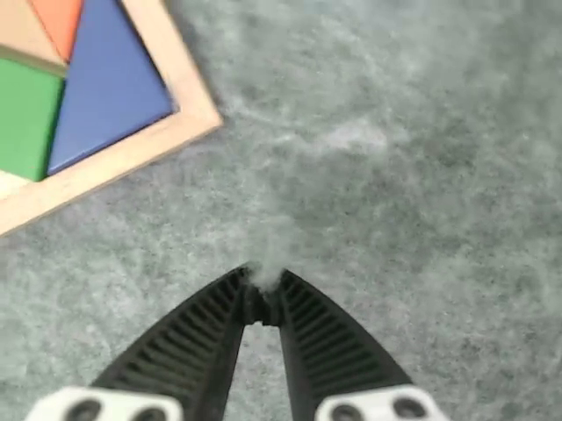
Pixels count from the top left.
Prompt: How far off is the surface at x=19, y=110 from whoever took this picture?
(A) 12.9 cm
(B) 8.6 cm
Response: A

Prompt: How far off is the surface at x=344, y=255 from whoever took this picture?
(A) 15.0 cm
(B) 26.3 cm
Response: A

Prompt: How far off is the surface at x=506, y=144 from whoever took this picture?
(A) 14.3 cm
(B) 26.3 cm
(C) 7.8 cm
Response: A

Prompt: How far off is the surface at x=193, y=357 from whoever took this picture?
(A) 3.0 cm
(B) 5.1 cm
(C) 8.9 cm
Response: C

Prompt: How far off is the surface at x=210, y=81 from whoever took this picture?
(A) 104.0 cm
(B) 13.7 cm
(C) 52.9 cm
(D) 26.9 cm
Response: B

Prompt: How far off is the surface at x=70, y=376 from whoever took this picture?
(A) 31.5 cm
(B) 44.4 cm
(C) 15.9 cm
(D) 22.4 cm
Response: C

